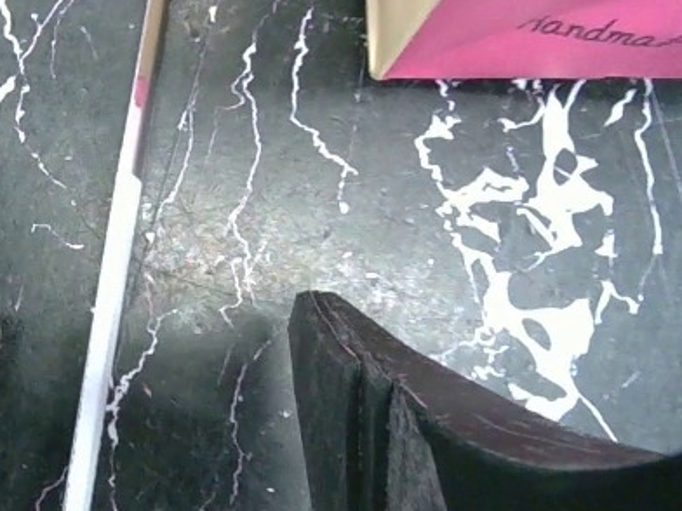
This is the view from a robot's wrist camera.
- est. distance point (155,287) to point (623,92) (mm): 131
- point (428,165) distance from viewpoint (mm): 196
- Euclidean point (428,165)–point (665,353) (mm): 74
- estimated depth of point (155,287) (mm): 175
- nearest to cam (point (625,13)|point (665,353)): point (625,13)
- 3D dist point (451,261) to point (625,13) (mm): 67
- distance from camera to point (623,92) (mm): 211
